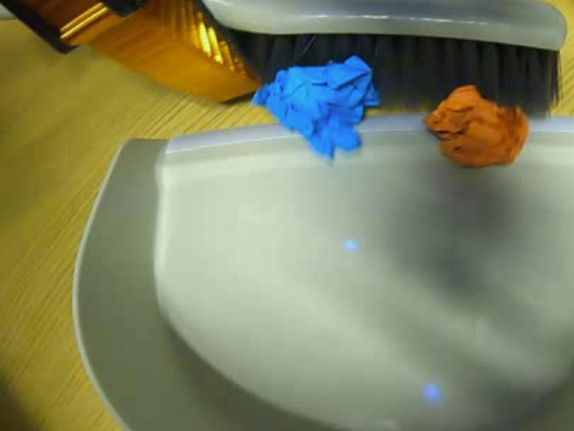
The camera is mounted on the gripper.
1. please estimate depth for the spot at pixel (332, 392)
14.8 centimetres
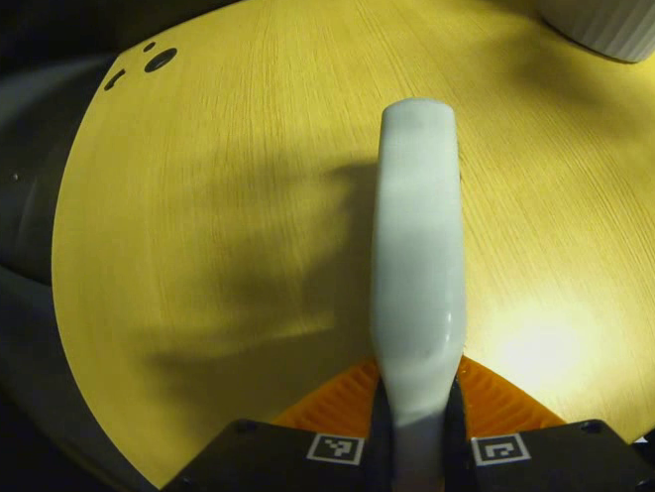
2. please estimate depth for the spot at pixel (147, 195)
21.7 centimetres
